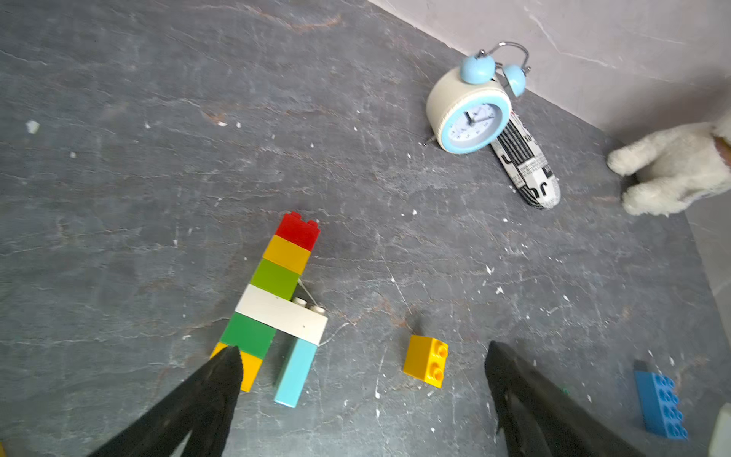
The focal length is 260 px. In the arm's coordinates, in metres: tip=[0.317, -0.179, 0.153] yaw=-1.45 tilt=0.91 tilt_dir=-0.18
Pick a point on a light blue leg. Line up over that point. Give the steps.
Light blue leg: pixel (297, 371)
Going straight down, the gripper lands at: (312, 347)
Offset right in the image ~ -0.010 m
Offset up in the image ~ -0.014 m
Image right, in the arm's axes = (cos(yaw), sin(yaw)) = (cos(-1.45), sin(-1.45)) = (0.121, -0.993)
Image up, in the arm's axes = (-sin(yaw), cos(yaw)) = (0.993, 0.121)
Move = offset right * image right + offset up * image up = -0.010 * (0.121, -0.993) + (-0.014) * (0.993, 0.121) = (-0.015, 0.008) m
Goal = tip + move = (0.317, -0.179) + (-0.015, 0.008) = (0.302, -0.171) m
Distance to move = sqrt((-0.015)**2 + 0.008**2) = 0.017 m
Lined up to begin with (within 0.02 m)? 0.017 < 0.02, so yes
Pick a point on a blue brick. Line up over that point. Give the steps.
Blue brick: pixel (661, 405)
Going straight down, the gripper lands at: (312, 347)
Offset right in the image ~ 0.421 m
Offset up in the image ~ -0.068 m
Image right, in the arm's axes = (cos(yaw), sin(yaw)) = (cos(-1.45), sin(-1.45)) = (0.121, -0.993)
Image up, in the arm's axes = (-sin(yaw), cos(yaw)) = (0.993, 0.121)
Move = offset right * image right + offset up * image up = 0.421 * (0.121, -0.993) + (-0.068) * (0.993, 0.121) = (-0.017, -0.426) m
Goal = tip + move = (0.317, -0.179) + (-0.017, -0.426) = (0.300, -0.605) m
Distance to move = sqrt((-0.017)**2 + (-0.426)**2) = 0.426 m
Lined up to begin with (within 0.02 m)? 0.426 >= 0.02, so no
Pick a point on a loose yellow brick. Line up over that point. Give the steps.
Loose yellow brick: pixel (426, 360)
Going straight down, the gripper lands at: (312, 347)
Offset right in the image ~ 0.092 m
Offset up in the image ~ -0.010 m
Image right, in the arm's axes = (cos(yaw), sin(yaw)) = (cos(-1.45), sin(-1.45)) = (0.121, -0.993)
Image up, in the arm's axes = (-sin(yaw), cos(yaw)) = (0.993, 0.121)
Move = offset right * image right + offset up * image up = 0.092 * (0.121, -0.993) + (-0.010) * (0.993, 0.121) = (0.001, -0.093) m
Goal = tip + move = (0.317, -0.179) + (0.001, -0.093) = (0.318, -0.272) m
Distance to move = sqrt(0.001**2 + (-0.093)**2) = 0.093 m
Lined up to begin with (within 0.02 m)? 0.093 >= 0.02, so no
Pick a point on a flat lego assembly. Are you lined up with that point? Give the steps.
Flat lego assembly: pixel (276, 300)
Going straight down, the gripper lands at: (312, 347)
Offset right in the image ~ -0.029 m
Offset up in the image ~ 0.031 m
Image right, in the arm's axes = (cos(yaw), sin(yaw)) = (cos(-1.45), sin(-1.45)) = (0.121, -0.993)
Image up, in the arm's axes = (-sin(yaw), cos(yaw)) = (0.993, 0.121)
Move = offset right * image right + offset up * image up = -0.029 * (0.121, -0.993) + 0.031 * (0.993, 0.121) = (0.027, 0.033) m
Goal = tip + move = (0.317, -0.179) + (0.027, 0.033) = (0.344, -0.146) m
Distance to move = sqrt(0.027**2 + 0.033**2) = 0.043 m
Lined up (within 0.02 m)? 0.043 >= 0.02, so no
